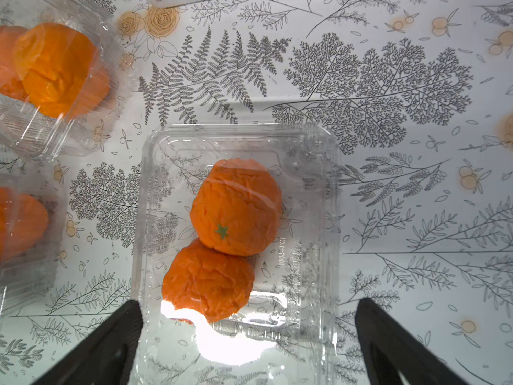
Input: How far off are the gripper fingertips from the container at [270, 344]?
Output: About 13 centimetres.
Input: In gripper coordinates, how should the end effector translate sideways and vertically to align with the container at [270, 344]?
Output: 2 centimetres right, then 11 centimetres down.
